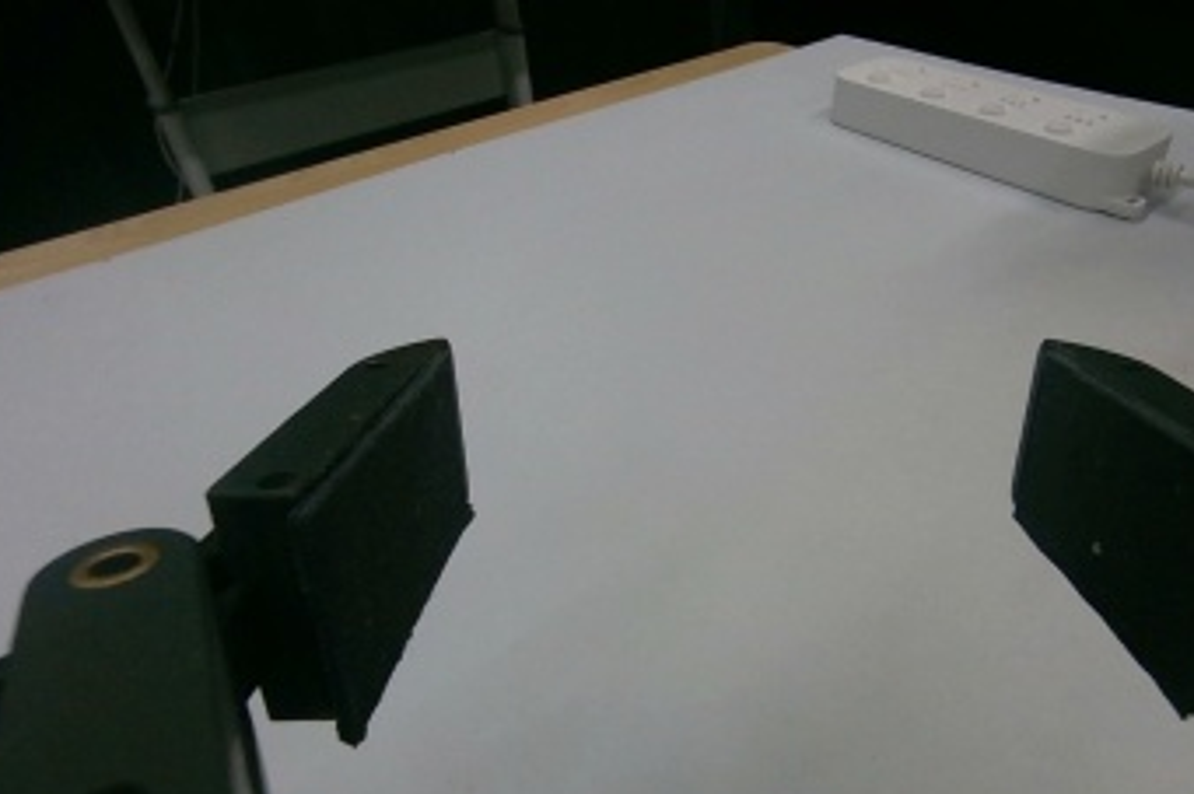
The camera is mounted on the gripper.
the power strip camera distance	44.4 centimeters
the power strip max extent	20.4 centimeters
